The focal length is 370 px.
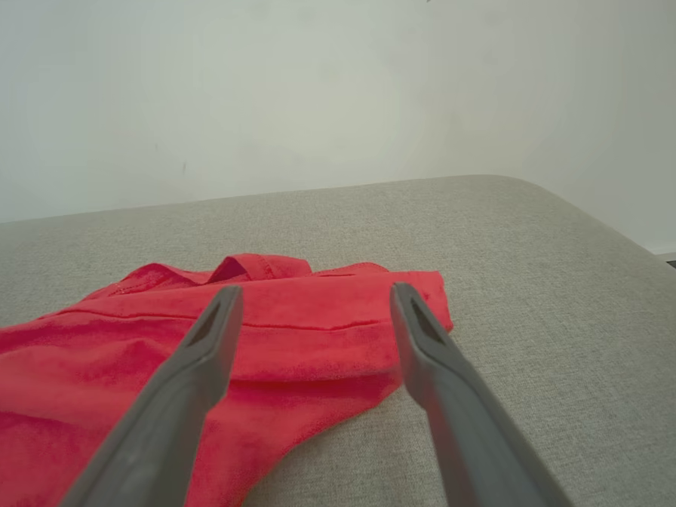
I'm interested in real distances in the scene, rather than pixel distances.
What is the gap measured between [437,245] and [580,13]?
1.693 ft

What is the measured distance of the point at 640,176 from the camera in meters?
0.715

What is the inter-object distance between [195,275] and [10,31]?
525 mm

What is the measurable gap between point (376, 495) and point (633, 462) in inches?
4.83

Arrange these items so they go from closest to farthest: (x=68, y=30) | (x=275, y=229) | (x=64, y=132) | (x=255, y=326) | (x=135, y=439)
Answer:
(x=135, y=439)
(x=255, y=326)
(x=275, y=229)
(x=68, y=30)
(x=64, y=132)

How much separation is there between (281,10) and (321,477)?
1.892 ft

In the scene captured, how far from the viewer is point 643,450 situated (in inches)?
6.59

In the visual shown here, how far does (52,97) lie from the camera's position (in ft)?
1.753

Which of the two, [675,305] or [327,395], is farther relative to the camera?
[675,305]

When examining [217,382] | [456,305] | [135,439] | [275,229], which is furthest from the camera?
[275,229]

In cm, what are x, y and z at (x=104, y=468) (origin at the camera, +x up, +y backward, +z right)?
(-3.4, -5.4, -3.7)

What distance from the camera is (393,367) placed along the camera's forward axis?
0.176m

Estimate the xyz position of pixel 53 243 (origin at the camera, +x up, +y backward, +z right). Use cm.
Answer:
(1.0, -34.3, -26.8)

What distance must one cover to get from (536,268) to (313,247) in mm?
179

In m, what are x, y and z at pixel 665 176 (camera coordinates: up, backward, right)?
(0.149, -0.724, 0.638)

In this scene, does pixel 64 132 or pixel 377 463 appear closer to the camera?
pixel 377 463

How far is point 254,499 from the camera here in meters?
0.153

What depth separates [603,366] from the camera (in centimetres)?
20.9

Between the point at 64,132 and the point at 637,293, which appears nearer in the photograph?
the point at 637,293

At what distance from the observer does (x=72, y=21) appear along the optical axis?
50.1cm

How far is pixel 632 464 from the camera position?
0.162 metres

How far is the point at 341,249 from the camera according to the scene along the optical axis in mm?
315

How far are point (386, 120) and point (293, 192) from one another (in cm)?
24.9
